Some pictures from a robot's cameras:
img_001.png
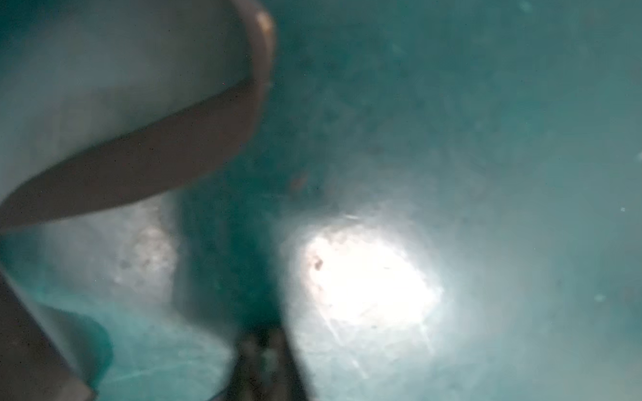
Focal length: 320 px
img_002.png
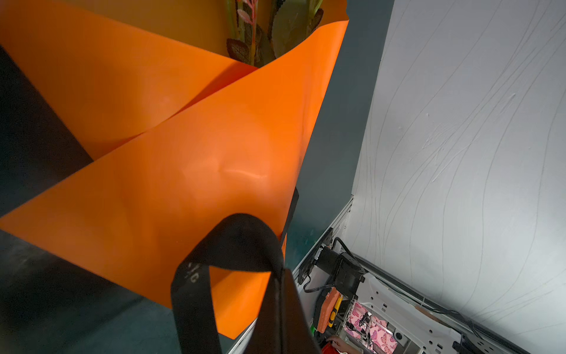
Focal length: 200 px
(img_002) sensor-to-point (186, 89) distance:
100 mm.
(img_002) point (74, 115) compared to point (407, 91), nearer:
Point (74, 115).
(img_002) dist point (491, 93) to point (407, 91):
180 mm.
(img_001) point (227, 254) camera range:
83 mm.
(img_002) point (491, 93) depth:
484 mm.
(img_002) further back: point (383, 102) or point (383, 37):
Point (383, 102).
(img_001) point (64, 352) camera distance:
88 mm.
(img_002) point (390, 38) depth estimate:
565 mm.
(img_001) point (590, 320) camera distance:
112 mm.
